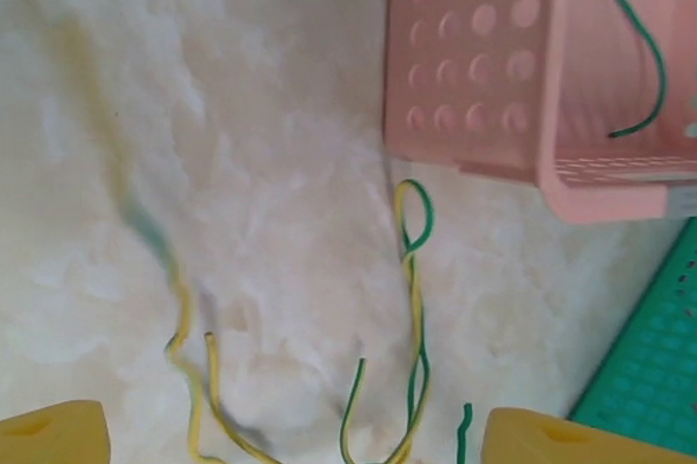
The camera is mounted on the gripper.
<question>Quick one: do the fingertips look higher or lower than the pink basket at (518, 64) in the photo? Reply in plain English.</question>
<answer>The fingertips are lower in the photo.</answer>
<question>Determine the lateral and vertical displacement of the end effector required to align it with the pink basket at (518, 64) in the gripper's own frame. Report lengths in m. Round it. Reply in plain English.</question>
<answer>Adjust 0.06 meters right and 0.05 meters up.</answer>
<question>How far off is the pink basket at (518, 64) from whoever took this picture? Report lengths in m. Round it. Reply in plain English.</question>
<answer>Approximately 0.15 meters.</answer>
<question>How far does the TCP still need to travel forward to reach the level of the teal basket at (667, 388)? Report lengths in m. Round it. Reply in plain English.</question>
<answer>I'd say 0.16 meters.</answer>
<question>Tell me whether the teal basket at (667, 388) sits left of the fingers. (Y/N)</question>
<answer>N</answer>
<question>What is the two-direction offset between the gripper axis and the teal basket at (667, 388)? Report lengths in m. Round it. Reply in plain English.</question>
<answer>It's 0.20 meters right and 0.13 meters down.</answer>
